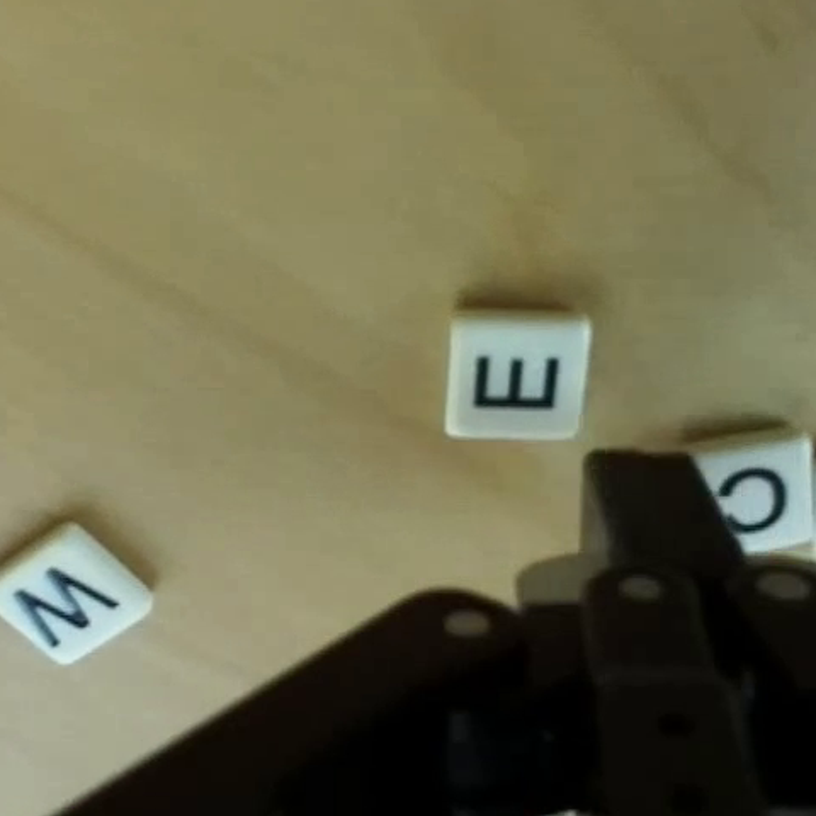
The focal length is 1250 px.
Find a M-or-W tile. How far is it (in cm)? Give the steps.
Position in the image: (68, 597)
Endpoints: (21, 551), (114, 639)
Size in pixels = sqrt((114 - 21)**2 + (639 - 551)**2) = 128 px
Real size ~ 1.9 cm
Distance = focal length * real size / size in pixels = 1250 * 1.9 / 128 = 18.6 cm
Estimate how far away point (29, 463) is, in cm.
17.8
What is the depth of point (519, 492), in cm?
18.2
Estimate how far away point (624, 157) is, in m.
0.158
